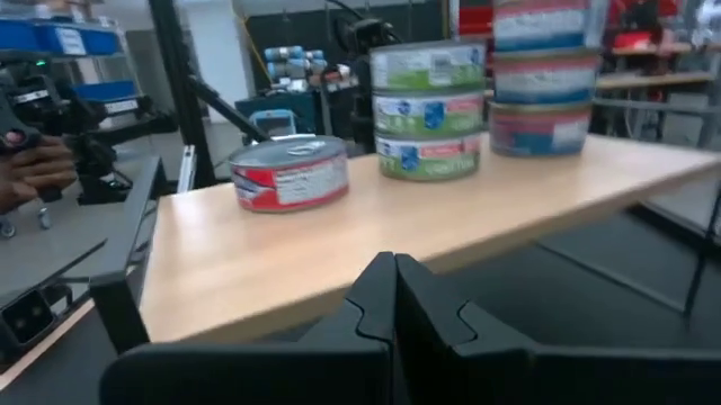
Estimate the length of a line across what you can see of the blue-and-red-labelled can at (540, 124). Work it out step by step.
True size ~ 4.1 cm
Edges: (540, 105), (540, 155)
Apparent size = 155 - 105 = 50 px
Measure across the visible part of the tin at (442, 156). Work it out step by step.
True size ~ 7.7 cm
Edges: (379, 157), (479, 156)
Apparent size = sqrt((479 - 379)**2 + (157 - 156)**2) = 100 px
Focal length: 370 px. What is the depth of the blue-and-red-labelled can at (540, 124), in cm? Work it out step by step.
Distance = focal length * true size / apparent size = 370 * 4.1 / 50 = 30.3 cm
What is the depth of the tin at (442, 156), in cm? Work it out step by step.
Distance = focal length * true size / apparent size = 370 * 7.7 / 100 = 28.5 cm
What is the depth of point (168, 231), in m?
0.23
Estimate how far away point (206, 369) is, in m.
0.03
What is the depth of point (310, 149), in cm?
26.1
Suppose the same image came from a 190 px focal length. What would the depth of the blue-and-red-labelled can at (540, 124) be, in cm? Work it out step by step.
Distance = focal length * true size / apparent size = 190 * 4.1 / 50 = 15.6 cm
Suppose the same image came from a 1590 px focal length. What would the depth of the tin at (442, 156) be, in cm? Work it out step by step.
Distance = focal length * true size / apparent size = 1590 * 7.7 / 100 = 122.4 cm
